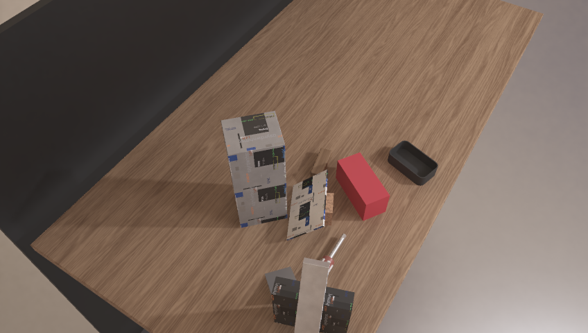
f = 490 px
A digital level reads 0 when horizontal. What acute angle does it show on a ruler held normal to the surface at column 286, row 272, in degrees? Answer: 63
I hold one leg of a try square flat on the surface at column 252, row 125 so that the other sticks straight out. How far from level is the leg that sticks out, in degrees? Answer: 90
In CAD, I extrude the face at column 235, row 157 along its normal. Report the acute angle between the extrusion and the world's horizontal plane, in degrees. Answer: 0
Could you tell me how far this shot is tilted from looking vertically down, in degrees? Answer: 37
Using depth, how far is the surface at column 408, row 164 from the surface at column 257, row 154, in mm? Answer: 426
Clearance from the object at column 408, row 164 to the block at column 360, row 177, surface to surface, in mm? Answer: 75
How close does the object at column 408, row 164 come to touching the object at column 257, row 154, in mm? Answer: 261
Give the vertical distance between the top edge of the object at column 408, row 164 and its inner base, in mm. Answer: 27
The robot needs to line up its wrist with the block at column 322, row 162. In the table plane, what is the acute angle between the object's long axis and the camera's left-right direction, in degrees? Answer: 70
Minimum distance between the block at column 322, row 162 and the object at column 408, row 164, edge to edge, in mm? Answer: 130
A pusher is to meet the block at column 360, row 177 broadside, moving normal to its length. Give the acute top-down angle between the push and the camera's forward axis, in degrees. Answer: 66
